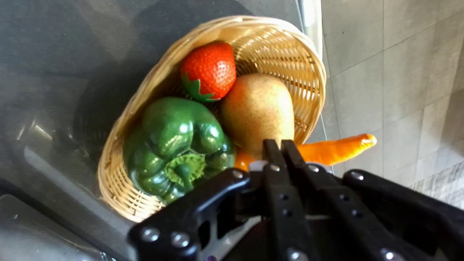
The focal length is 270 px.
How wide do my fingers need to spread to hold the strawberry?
0.04 metres
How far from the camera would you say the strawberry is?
0.19 metres
